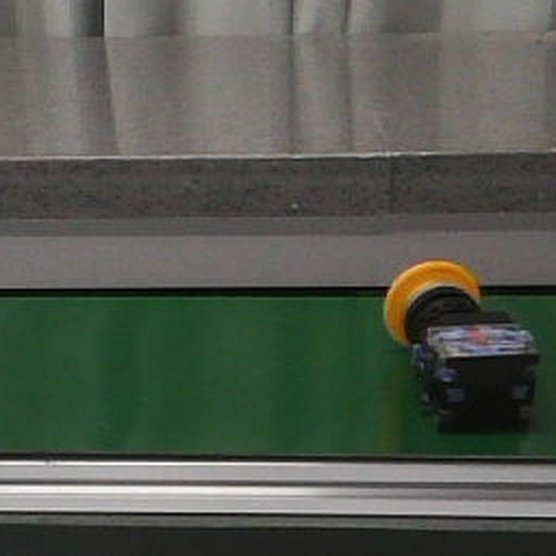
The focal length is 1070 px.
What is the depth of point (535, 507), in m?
0.361
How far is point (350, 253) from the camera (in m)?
0.684
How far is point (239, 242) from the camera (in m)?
0.687
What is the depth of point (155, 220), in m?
0.680
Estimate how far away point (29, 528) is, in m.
0.441
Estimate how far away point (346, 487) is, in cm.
36.1
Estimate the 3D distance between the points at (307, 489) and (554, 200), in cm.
36.7
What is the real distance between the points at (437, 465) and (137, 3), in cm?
100.0
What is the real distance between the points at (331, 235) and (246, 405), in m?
0.316
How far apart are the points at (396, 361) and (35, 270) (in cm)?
34.0
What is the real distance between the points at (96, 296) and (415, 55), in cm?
89.3
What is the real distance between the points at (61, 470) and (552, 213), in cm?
42.2
